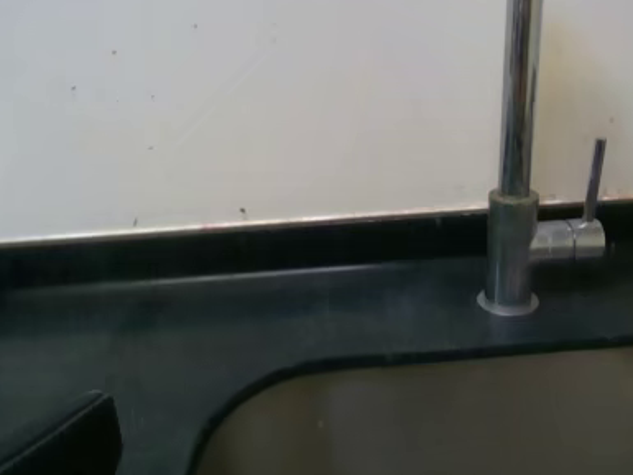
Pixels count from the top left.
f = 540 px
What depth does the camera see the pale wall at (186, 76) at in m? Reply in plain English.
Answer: The depth is 0.472 metres.
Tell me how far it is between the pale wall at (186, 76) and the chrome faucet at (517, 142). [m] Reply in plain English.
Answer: Roughly 0.279 metres.
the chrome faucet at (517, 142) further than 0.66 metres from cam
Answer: no
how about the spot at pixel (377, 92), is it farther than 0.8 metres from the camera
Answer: no
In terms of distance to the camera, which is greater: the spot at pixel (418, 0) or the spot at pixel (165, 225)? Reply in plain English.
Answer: Probably the spot at pixel (165, 225).
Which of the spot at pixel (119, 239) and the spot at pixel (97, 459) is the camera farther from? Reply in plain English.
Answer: That's the spot at pixel (119, 239).
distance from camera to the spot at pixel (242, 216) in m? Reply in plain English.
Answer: Around 0.519 metres.
